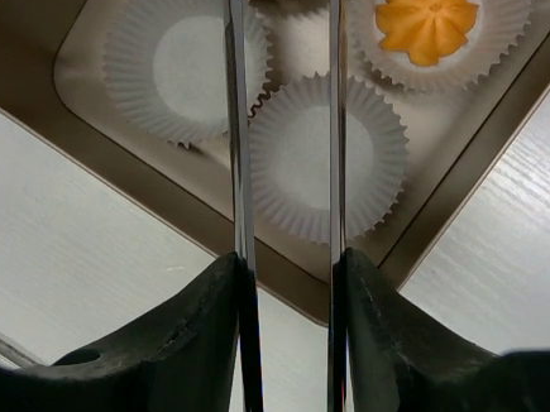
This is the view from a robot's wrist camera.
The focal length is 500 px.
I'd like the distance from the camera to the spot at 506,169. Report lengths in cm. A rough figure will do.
22
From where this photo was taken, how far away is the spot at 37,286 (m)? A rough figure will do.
0.26
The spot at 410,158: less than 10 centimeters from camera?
No.
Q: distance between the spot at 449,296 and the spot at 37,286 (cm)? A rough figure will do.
21
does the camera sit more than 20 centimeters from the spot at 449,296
Yes.
